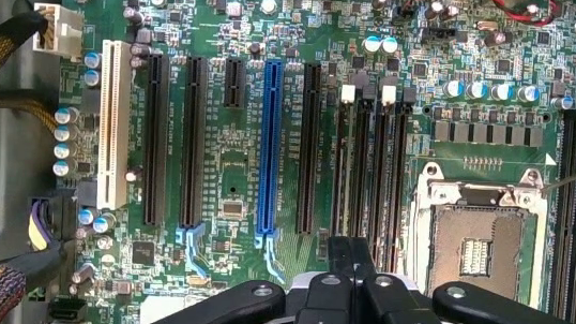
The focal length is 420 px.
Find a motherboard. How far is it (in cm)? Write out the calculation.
Pixel: (249, 120)
Opposite edges: (57, 160), (565, 136)
Span in the image = √((565 − 57)² + (160 − 136)²) = 509 px
Real span ≈ 27.4 cm
Depth = focal length × real span ÷ span in the image = 420 × 27.4 ÷ 509 = 22.6 cm
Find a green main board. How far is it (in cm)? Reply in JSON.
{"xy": [323, 23], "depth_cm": 22.5}
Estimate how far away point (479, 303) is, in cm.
9.9
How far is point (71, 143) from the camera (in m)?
0.220
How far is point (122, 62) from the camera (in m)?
0.211
